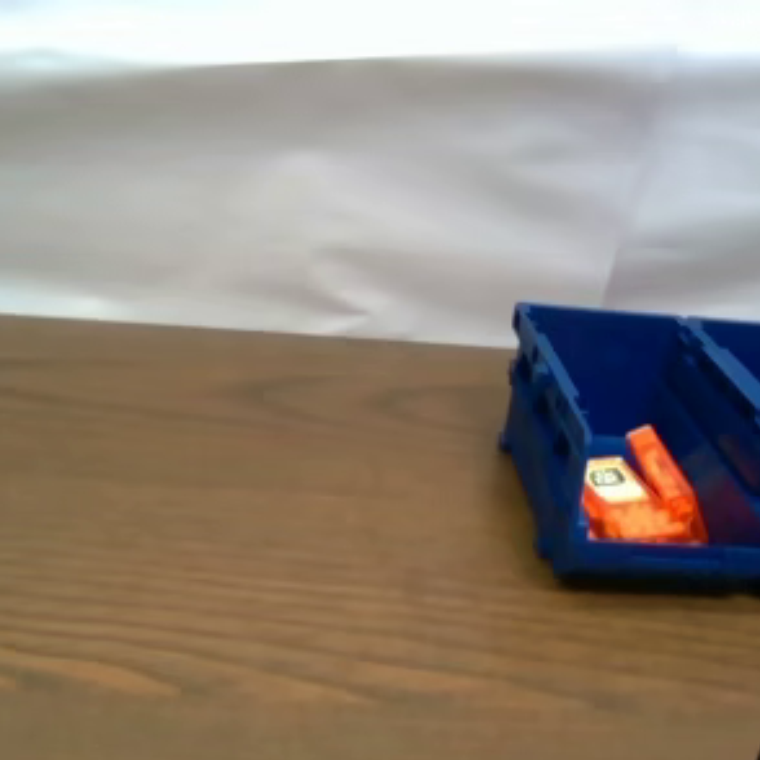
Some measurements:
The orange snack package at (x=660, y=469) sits 42.4 centimeters from the camera.
